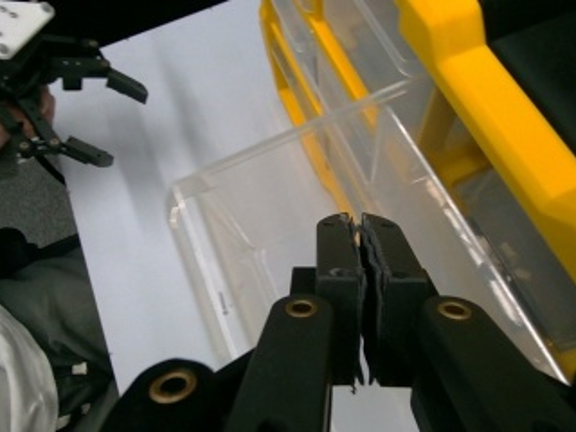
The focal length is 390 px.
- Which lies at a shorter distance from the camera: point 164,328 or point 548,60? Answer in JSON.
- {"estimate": "point 548,60"}
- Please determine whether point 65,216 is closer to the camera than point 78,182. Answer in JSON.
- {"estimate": false}
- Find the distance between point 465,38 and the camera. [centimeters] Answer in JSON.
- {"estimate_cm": 11.6}
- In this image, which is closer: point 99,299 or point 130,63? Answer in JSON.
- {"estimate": "point 99,299"}
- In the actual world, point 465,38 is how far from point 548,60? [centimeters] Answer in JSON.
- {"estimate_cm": 2.5}
